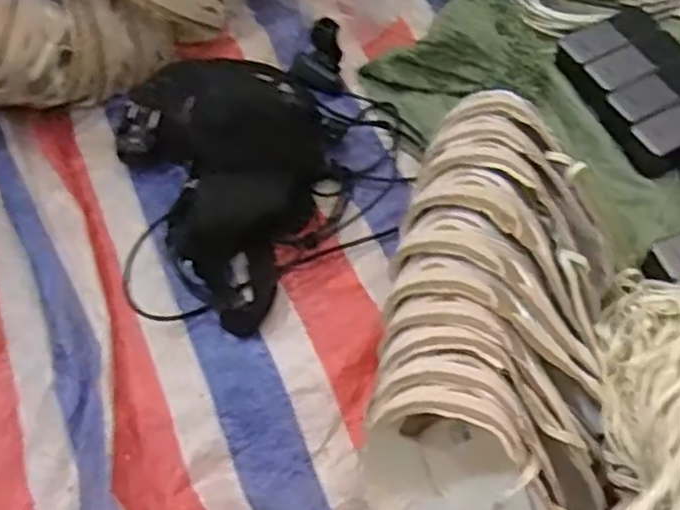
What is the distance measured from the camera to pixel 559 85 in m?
0.929

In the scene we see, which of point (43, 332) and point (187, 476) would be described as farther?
point (43, 332)

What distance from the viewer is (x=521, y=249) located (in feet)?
2.314

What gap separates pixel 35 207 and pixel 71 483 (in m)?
0.347

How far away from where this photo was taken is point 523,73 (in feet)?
3.090

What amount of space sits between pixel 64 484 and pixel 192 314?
0.218 meters

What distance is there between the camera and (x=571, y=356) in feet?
2.256

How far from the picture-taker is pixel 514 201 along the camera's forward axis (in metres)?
0.719

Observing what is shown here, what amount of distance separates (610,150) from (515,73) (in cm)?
15.8

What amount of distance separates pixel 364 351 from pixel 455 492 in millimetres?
189

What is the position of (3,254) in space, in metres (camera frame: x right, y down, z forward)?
(-0.398, -0.001, 0.905)

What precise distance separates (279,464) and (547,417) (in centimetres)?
27.5

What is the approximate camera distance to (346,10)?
1.025 metres

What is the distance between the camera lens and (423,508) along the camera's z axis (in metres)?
0.667

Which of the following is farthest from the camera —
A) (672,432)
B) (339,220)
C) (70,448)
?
(339,220)

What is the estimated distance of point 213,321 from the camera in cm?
85.1

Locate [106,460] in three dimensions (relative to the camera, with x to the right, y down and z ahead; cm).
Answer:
(-22.3, 19.6, 72.8)

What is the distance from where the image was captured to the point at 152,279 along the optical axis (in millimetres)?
868

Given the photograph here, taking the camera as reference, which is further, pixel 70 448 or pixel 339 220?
pixel 339 220

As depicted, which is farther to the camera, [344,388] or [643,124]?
[643,124]

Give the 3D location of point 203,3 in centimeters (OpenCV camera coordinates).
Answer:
(-17.1, -31.5, 95.0)

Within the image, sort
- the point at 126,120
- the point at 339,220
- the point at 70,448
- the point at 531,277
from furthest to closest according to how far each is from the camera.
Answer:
the point at 126,120, the point at 339,220, the point at 70,448, the point at 531,277

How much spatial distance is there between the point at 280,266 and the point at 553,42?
45.9cm
